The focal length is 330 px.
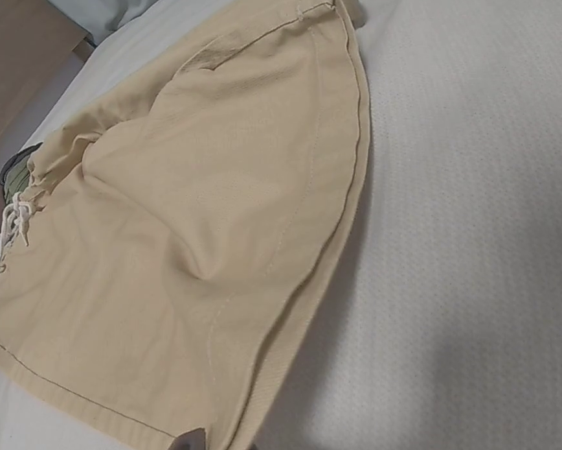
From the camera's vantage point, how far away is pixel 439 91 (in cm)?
13.8

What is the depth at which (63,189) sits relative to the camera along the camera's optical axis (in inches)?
11.96

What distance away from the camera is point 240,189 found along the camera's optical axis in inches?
6.01

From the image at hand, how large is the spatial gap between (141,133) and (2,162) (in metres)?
1.045

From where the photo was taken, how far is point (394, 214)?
119 millimetres

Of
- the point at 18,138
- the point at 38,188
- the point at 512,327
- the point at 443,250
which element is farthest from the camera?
the point at 18,138

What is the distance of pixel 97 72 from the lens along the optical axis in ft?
2.570

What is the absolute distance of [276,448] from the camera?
0.304ft

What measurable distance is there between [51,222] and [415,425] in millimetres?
353

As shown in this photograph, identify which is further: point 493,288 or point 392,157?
point 392,157

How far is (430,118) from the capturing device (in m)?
0.133

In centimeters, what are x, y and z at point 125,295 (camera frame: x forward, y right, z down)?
(16.3, -8.2, 3.7)

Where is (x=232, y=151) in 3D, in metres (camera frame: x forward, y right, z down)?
(0.169, -0.024, -0.038)

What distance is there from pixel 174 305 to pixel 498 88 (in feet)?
0.530

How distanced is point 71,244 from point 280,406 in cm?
21.9

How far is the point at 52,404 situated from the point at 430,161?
0.230m

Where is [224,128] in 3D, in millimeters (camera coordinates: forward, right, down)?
(181, -29, -53)

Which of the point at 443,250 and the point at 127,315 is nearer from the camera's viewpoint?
the point at 443,250

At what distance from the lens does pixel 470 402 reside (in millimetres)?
77

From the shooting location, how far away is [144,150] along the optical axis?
201 millimetres

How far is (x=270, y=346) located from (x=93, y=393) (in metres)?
0.108

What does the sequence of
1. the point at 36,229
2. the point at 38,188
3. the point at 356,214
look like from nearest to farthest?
the point at 356,214, the point at 36,229, the point at 38,188

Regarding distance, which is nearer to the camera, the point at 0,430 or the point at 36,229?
the point at 0,430
